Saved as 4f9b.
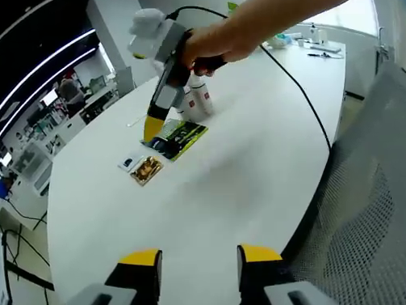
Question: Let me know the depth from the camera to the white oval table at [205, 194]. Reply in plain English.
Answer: I'd say 10.1 inches.

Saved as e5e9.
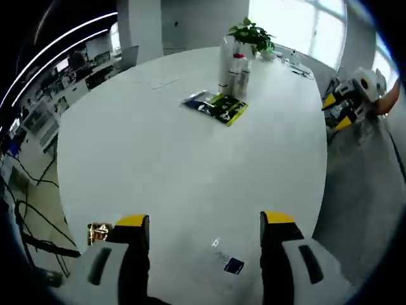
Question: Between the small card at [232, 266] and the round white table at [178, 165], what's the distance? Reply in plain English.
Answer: Just about 7.2 inches.

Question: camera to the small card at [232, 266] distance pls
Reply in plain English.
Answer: I'd estimate 4.9 inches.

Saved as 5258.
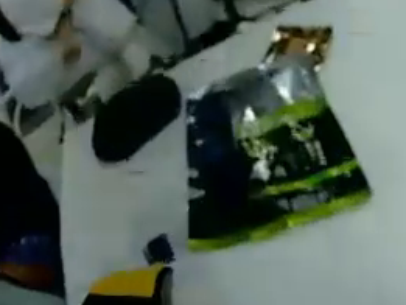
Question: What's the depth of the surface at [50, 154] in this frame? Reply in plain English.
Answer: Roughly 71.1 inches from the viewpoint.

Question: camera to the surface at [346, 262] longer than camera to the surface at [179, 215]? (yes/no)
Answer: No.

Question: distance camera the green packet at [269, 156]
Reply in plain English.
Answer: About 8.6 inches from the camera.

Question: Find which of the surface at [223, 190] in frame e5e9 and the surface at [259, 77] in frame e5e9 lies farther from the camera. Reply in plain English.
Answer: The surface at [259, 77] in frame e5e9 is more distant.

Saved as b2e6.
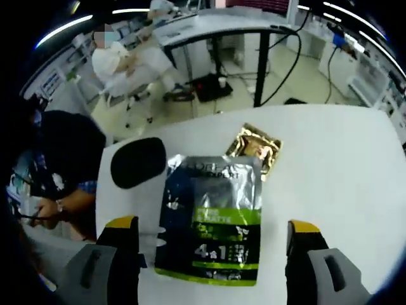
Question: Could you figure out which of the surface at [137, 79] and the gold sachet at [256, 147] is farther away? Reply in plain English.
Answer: The surface at [137, 79] is the farther one.

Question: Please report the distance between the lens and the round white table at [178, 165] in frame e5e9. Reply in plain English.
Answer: I'd estimate 8.9 inches.

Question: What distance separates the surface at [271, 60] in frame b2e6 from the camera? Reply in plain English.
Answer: 63.3 inches from the camera.

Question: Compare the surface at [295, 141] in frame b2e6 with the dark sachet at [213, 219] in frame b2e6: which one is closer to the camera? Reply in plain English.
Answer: Pretty sure it's the dark sachet at [213, 219] in frame b2e6.

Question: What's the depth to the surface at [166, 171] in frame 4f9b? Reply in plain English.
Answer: Roughly 12.7 inches.

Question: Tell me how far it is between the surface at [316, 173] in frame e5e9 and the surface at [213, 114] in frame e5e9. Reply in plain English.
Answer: That's roughly 10.7 inches.

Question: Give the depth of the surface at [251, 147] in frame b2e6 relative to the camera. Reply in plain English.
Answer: Close to 6.7 inches.

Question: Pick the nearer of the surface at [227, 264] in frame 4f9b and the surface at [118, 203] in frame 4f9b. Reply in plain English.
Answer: The surface at [227, 264] in frame 4f9b is the nearer one.

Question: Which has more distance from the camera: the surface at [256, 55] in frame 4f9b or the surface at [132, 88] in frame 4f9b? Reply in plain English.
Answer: It's the surface at [132, 88] in frame 4f9b.

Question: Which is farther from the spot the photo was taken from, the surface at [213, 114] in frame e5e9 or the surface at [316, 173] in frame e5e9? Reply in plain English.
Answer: The surface at [213, 114] in frame e5e9 is further.

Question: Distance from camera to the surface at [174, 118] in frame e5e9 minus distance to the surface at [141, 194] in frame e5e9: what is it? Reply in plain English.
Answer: Roughly 4.5 inches farther from the camera.

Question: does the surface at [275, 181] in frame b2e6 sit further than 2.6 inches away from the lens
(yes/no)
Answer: Yes.

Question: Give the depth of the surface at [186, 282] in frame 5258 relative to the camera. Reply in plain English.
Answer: About 7.8 inches from the camera.

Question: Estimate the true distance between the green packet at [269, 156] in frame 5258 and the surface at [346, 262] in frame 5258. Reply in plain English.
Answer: Approximately 3.5 inches.

